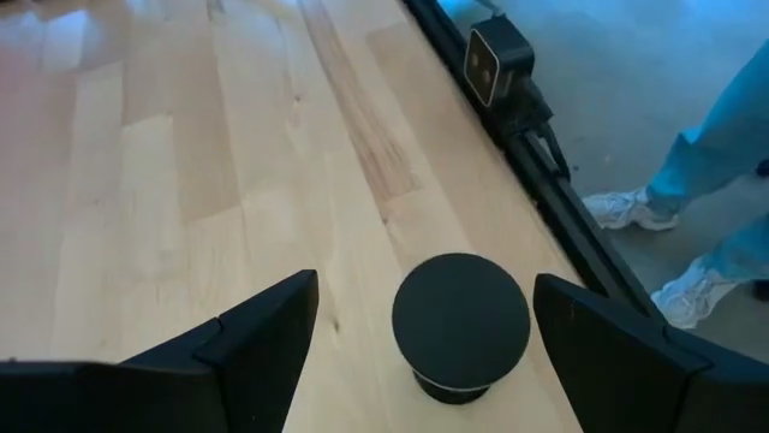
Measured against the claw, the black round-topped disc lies right.
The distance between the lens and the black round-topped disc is 5.2 in.
